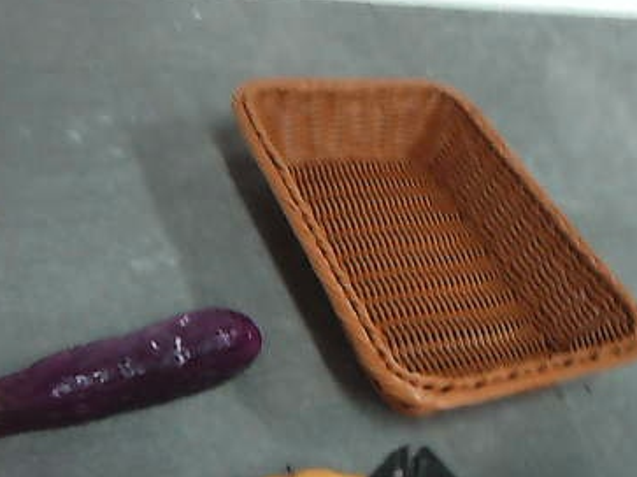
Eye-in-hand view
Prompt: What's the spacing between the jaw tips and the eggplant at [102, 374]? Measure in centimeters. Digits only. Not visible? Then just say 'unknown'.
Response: 30.5

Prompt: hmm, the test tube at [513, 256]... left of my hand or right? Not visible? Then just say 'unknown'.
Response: unknown

